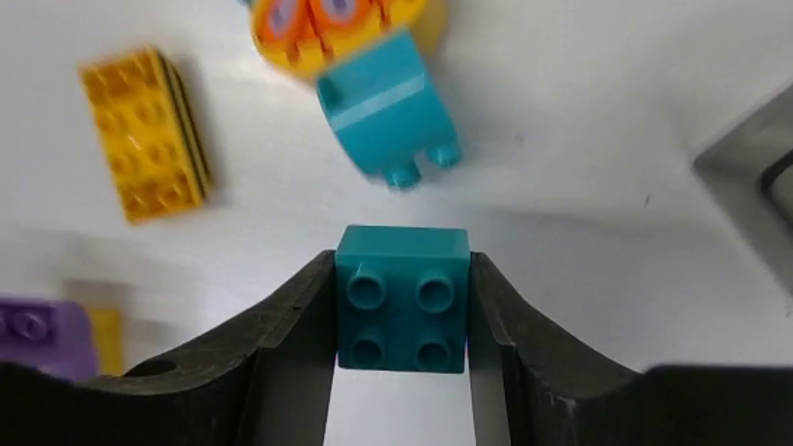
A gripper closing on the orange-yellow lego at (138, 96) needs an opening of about three centimetres.
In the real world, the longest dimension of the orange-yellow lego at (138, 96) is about six centimetres.
